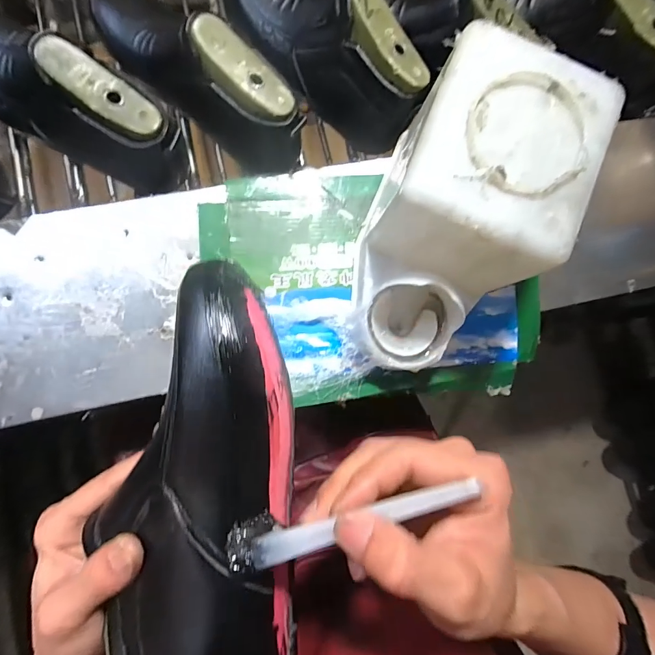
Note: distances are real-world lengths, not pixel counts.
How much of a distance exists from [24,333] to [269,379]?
0.32m

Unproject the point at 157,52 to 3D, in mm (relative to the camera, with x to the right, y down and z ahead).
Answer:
(-183, -296, 400)

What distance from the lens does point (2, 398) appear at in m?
0.38

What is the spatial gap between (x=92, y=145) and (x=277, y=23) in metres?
0.25

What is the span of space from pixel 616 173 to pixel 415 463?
1.02m

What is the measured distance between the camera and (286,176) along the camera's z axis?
41.3 centimetres

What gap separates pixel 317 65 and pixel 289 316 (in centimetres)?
28.2

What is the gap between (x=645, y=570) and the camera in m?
1.23

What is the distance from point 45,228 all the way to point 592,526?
167.5cm

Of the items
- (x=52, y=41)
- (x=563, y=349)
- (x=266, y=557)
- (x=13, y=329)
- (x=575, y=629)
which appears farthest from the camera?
(x=563, y=349)

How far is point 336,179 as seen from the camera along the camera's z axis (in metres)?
0.42

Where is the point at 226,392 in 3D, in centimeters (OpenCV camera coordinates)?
(-6.2, 4.0, 22.8)

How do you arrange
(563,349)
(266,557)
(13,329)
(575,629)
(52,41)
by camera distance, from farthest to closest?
(563,349) > (13,329) > (52,41) > (575,629) > (266,557)

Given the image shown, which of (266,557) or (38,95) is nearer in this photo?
(266,557)

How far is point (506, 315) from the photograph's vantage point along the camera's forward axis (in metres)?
0.43

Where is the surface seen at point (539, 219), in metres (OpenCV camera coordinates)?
(0.146, -0.075, 0.256)

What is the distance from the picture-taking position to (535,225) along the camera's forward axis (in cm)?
25.5

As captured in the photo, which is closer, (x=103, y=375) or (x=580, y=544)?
(x=103, y=375)

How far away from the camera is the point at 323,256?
0.41 m

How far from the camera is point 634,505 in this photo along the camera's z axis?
1215mm

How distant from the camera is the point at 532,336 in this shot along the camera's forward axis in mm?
432

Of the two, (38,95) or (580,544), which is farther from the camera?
(580,544)

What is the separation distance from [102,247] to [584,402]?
141.7cm
